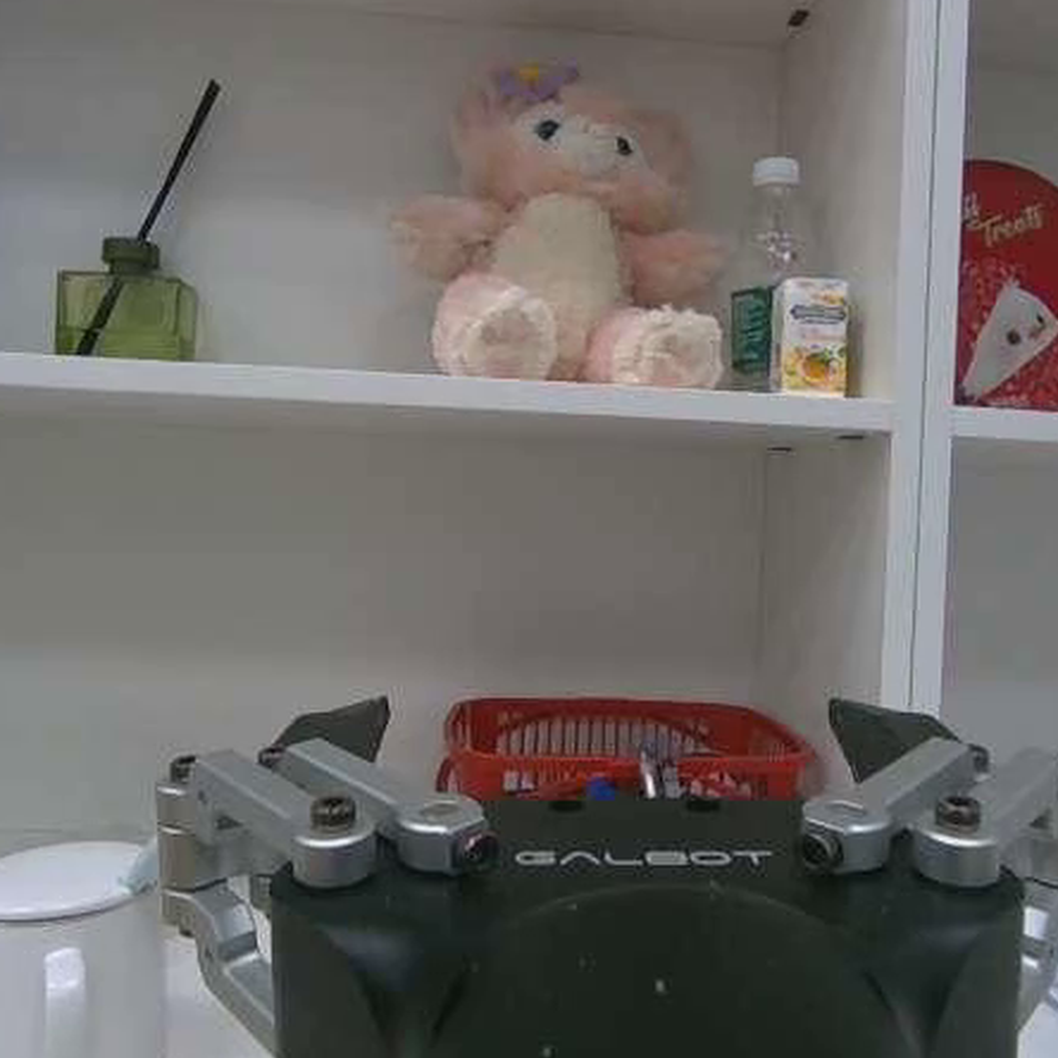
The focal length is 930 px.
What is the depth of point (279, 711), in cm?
72.9
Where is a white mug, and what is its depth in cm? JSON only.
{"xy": [55, 978], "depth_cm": 36.8}
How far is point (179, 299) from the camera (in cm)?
68.3
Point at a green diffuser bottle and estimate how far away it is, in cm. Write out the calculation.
Position in the image: (151, 318)
Opposite edges: (57, 294), (195, 300)
Span in pixels = sqrt((195 - 57)^2 + (300 - 294)^2) = 138 px
Physical span: about 9.8 cm
Distance = focal length * physical span / span in pixels = 930 * 9.8 / 138 = 66.0 cm
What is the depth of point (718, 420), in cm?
52.9
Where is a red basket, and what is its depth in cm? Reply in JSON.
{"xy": [525, 763], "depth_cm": 55.6}
